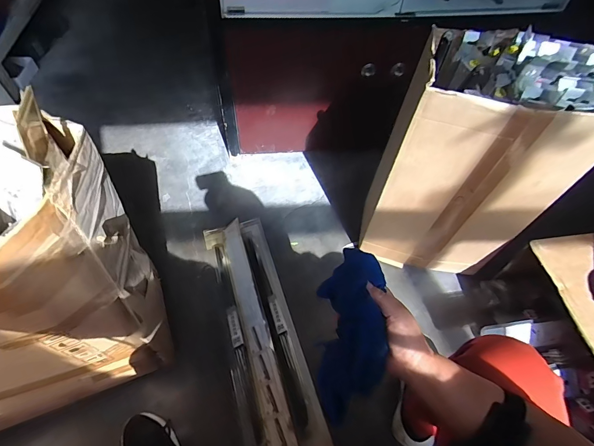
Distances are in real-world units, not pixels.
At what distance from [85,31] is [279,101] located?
1087 millimetres

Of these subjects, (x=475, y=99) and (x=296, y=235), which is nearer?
(x=475, y=99)

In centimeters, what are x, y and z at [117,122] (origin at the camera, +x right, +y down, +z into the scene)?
(-66.1, -37.0, 127.0)

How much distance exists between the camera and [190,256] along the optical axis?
0.980 metres

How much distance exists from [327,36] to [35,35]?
131.7 centimetres

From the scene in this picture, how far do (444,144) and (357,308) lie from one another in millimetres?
337

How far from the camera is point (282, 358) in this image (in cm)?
80.4

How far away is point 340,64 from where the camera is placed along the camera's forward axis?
1.087m

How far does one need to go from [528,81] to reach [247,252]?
0.696 m

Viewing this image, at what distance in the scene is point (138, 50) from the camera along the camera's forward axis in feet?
4.875

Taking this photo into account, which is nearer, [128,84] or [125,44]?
[128,84]

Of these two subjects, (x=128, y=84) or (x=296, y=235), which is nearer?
(x=296, y=235)

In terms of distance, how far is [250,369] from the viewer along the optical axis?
0.787 m

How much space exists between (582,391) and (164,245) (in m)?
1.027

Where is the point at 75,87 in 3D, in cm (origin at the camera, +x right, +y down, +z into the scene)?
(-85.6, -52.4, 133.0)

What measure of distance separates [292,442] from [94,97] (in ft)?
4.392

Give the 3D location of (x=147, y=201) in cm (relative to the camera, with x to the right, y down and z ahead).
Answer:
(-46.6, -6.6, 107.9)

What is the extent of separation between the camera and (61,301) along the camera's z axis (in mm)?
461

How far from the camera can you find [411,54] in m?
0.918

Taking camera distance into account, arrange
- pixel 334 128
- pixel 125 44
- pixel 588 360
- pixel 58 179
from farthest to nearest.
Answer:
pixel 125 44
pixel 334 128
pixel 588 360
pixel 58 179

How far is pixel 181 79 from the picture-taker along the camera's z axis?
1423 millimetres

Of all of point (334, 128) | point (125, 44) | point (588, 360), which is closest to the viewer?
point (588, 360)

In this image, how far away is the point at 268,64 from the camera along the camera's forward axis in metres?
1.174
